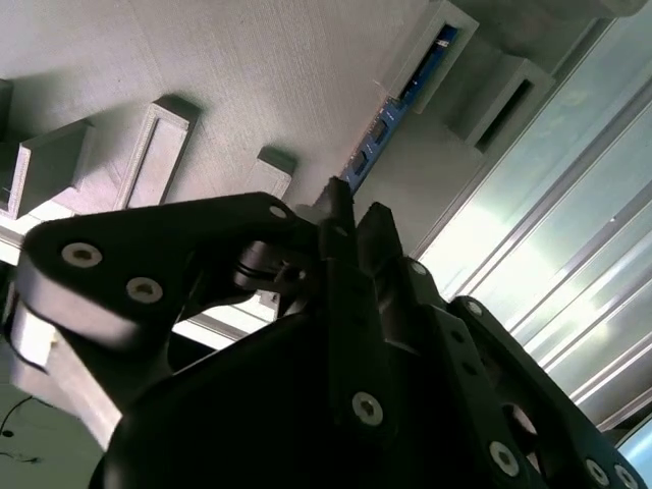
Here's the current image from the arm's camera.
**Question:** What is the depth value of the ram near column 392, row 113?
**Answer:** I'd say 156 mm.

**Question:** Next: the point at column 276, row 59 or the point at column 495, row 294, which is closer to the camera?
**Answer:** Pretty sure it's the point at column 276, row 59.

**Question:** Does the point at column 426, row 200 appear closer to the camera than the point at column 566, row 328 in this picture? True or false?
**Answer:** True.

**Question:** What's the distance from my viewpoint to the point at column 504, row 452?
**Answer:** Depth: 67 mm.

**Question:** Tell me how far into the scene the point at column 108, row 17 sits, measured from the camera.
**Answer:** Close to 155 mm.

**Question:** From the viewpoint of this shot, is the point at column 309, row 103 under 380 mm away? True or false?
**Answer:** True.

